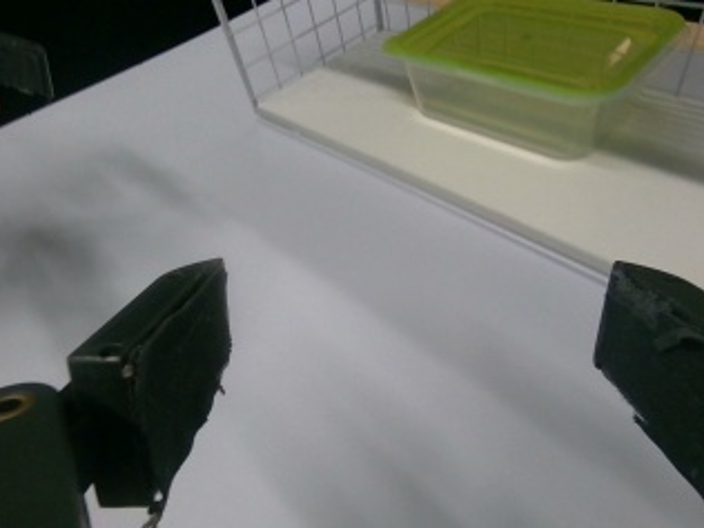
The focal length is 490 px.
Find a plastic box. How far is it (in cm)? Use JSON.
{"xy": [533, 90], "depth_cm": 25.4}
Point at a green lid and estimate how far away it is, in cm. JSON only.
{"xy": [571, 50], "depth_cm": 31.5}
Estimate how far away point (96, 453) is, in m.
0.066
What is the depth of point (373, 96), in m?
0.374
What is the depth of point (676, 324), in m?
0.073
